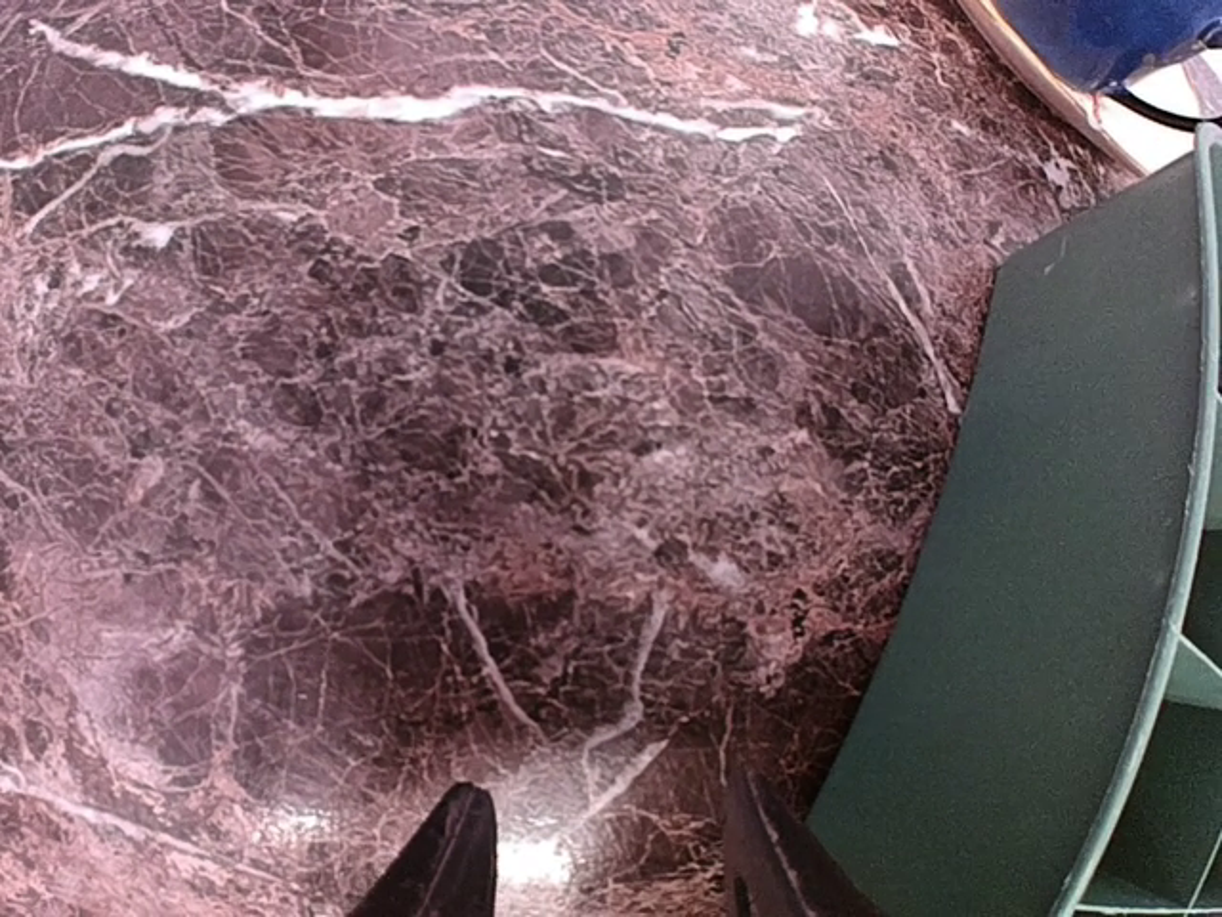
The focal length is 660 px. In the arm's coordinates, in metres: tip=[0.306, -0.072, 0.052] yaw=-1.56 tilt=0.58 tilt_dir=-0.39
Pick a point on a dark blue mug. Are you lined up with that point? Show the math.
Dark blue mug: at (1096, 42)
Going straight down, the gripper lands at: (556, 726)
Gap right in the image: about 0.188 m
Gap up in the image: about 0.205 m
Image right, in the arm's axes = (cos(yaw), sin(yaw)) = (cos(-1.56), sin(-1.56)) = (0.011, -1.000)
Image up, in the arm's axes = (-sin(yaw), cos(yaw)) = (1.000, 0.011)
Move = gap right * image right + gap up * image up = 0.188 * (0.011, -1.000) + 0.205 * (1.000, 0.011) = (0.207, -0.186) m
Goal = tip + move = (0.306, -0.072) + (0.207, -0.186) = (0.513, -0.258) m
Distance to move = sqrt(0.207^2 + (-0.186)^2) = 0.278 m
Lined up (within 0.02 m)? 0.278 >= 0.02, so no
